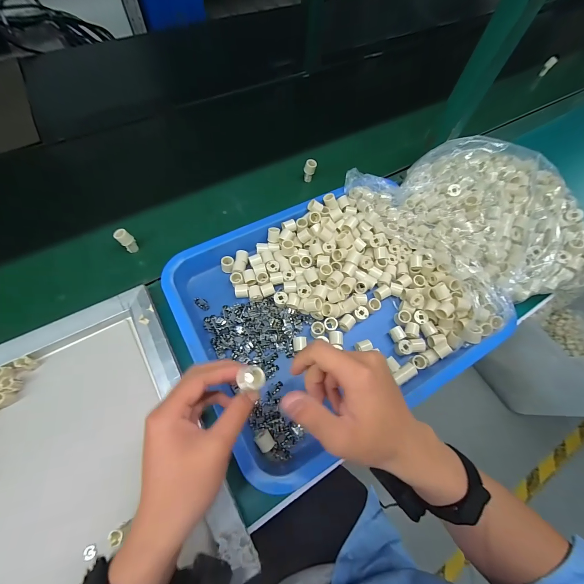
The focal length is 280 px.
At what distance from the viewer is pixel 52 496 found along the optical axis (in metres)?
0.339

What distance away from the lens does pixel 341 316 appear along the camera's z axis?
40.5cm

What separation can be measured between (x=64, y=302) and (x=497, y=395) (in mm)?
1412

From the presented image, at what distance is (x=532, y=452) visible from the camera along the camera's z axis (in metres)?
1.042

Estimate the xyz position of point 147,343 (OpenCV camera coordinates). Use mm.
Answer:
(-191, 68, 371)

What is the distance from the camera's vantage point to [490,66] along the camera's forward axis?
0.407m

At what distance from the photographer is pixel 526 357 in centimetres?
98.2

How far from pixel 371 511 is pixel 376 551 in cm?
5.2

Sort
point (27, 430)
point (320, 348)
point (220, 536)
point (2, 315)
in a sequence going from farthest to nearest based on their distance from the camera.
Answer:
1. point (2, 315)
2. point (27, 430)
3. point (220, 536)
4. point (320, 348)

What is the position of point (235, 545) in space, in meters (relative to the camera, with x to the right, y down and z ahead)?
(-0.059, 0.263, 0.292)

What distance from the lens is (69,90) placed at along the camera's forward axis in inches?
31.16

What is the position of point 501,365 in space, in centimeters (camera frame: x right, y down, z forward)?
(80.2, 28.2, 107.5)

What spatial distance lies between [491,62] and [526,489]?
131.9 centimetres

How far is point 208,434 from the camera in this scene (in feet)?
0.739

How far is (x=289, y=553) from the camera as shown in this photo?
1.508 ft

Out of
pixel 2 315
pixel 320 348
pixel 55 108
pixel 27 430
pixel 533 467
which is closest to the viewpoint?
pixel 320 348

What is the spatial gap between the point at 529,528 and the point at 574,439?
1253mm

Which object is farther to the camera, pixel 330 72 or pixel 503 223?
pixel 330 72

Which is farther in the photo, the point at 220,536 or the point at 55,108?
the point at 55,108

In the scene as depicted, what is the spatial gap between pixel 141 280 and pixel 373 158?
0.608m

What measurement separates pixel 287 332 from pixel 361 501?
0.348m

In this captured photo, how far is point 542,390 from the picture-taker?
3.185ft
